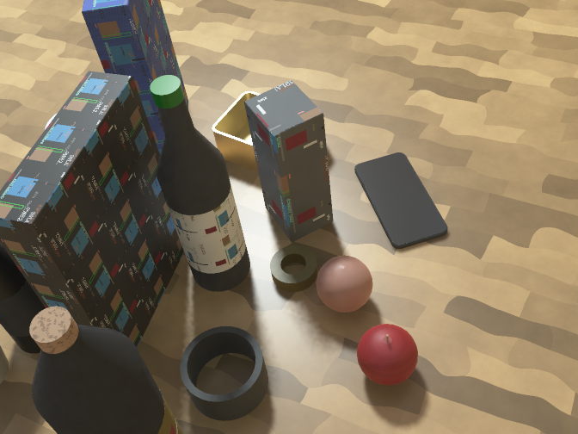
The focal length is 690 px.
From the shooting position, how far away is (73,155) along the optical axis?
0.651 metres

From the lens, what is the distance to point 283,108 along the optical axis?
79.3 cm

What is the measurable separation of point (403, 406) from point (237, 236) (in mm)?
270

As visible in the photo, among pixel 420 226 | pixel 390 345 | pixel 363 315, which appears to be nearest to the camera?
pixel 390 345

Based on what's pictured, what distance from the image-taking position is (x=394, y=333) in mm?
742

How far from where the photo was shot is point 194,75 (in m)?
1.162

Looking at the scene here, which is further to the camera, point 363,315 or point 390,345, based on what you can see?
point 363,315

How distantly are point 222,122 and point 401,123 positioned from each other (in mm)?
265

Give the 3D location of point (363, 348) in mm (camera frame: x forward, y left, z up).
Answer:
(745, -80, -141)

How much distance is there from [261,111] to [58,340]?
0.394 meters

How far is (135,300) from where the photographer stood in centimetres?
80.9

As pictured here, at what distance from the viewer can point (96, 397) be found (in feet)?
1.700

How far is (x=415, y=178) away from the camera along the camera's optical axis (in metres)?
0.950

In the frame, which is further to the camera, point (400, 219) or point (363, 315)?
point (400, 219)

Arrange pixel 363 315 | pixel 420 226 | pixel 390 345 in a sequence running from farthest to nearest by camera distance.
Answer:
1. pixel 420 226
2. pixel 363 315
3. pixel 390 345

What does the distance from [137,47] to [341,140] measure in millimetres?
345

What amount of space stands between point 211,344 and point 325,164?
25.4 cm

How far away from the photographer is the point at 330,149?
1.015 meters

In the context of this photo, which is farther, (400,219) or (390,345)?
(400,219)

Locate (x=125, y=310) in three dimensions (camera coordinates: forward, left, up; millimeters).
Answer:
(788, 187, -106)

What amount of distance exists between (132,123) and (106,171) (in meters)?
0.066

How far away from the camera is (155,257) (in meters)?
0.840

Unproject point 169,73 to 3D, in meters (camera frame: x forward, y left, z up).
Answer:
(0.975, 0.168, 0.202)
